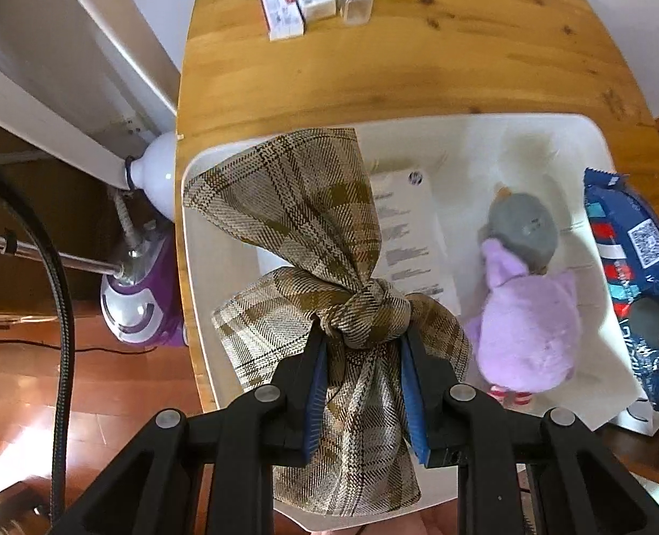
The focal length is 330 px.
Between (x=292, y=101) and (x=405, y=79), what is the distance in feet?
0.341

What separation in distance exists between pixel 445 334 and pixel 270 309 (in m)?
0.068

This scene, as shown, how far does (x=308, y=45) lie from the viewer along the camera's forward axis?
25.8 centimetres

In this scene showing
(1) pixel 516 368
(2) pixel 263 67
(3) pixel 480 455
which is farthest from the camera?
(2) pixel 263 67

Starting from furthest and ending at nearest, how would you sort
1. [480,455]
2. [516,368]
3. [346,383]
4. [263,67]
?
[263,67] → [516,368] → [346,383] → [480,455]

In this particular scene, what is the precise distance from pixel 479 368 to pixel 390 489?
0.521ft

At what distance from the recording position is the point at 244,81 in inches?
9.91

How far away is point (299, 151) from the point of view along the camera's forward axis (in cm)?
10.8

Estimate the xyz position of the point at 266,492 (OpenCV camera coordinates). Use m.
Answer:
(-0.013, 0.045, 0.054)

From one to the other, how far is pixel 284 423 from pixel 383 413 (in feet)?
0.131

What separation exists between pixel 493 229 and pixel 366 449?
0.206 metres

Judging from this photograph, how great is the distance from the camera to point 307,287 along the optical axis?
0.115m

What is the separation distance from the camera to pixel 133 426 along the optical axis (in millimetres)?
889

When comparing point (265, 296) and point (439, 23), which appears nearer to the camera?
point (265, 296)

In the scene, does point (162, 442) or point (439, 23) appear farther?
point (439, 23)

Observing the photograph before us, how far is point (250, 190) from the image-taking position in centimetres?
10.5

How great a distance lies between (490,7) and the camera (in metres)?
0.276

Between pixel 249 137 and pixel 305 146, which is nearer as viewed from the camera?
pixel 305 146

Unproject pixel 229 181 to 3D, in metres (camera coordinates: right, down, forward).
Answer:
(-0.032, -0.027, 0.101)

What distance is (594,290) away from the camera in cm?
21.1

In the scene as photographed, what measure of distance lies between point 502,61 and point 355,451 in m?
0.372

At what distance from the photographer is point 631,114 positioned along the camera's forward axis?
0.280 metres

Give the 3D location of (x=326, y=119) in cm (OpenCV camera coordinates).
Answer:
(-0.4, -12.0, 25.1)
